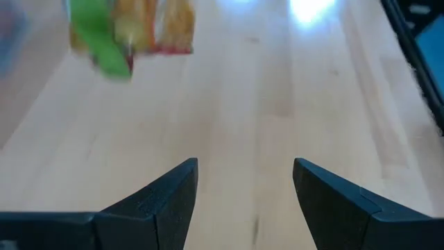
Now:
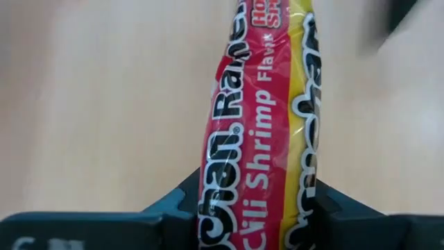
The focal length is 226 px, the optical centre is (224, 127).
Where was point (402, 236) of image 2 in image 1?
on the gripper
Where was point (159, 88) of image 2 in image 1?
[123, 88]
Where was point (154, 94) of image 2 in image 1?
[119, 91]
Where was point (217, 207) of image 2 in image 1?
moved
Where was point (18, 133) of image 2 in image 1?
[6, 104]
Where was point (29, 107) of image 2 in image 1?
[22, 89]
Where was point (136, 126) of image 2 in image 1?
[99, 109]
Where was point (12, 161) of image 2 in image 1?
out of view
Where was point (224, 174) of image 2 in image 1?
moved
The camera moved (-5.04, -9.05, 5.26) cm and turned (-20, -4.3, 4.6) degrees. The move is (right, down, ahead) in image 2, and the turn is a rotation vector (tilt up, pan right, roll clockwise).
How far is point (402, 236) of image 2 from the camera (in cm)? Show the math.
Same point in image 1: it moves with the camera, so can't triangulate
Estimated depth ~ 3.6 cm
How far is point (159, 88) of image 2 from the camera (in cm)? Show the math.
Same point in image 1: (123, 88)
Lens distortion: small
With the camera's turn undone = (123, 88) rotated by (20, 4.3, -4.6) degrees = (125, 10)
Parallax in y = 10 - 88 = -78 px
Pixels from centre = 10 - 127 = -117 px
Depth = (focal length * move down - pixels from centre * move ahead) / parallax = (226 * (-9.05) - (-117) * 5.26) / (-78) = (-2045.3 - (-615.42)) / (-78) = -1429.88 / (-78) = 18.3 cm
